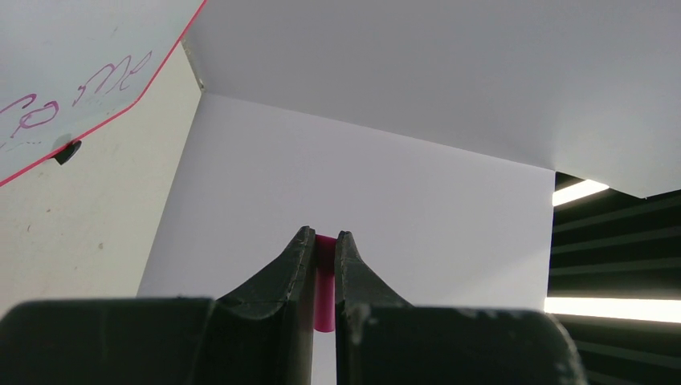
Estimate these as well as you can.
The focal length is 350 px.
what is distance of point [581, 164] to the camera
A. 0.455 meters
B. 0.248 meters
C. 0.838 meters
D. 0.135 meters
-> C
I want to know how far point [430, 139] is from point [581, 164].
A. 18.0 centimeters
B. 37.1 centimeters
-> B
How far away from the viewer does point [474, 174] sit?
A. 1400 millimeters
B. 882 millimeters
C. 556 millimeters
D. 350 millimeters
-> B
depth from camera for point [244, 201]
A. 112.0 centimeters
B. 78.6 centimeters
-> B
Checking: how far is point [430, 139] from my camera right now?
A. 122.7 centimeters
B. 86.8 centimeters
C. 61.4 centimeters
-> B
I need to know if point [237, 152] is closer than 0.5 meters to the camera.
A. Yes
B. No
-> B
